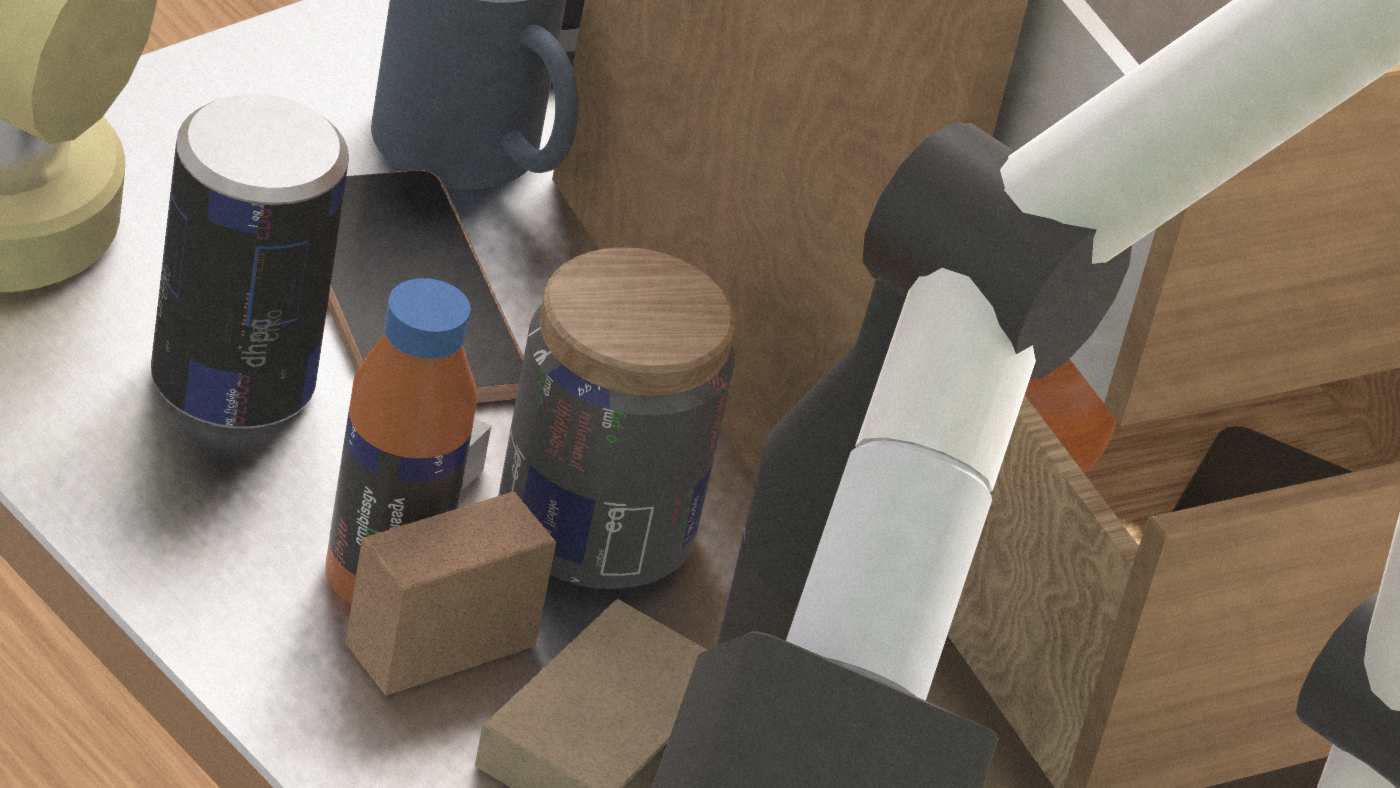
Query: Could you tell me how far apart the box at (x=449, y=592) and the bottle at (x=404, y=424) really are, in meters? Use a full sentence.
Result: In the real scene, the box at (x=449, y=592) and the bottle at (x=404, y=424) are separated by 0.06 m, point to point.
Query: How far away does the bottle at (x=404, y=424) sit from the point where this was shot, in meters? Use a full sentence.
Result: The range from the camera to the bottle at (x=404, y=424) is 1.63 m.
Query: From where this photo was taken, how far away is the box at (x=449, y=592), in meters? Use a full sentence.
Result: Relative to the camera, the box at (x=449, y=592) sits at a depth of 1.63 m.
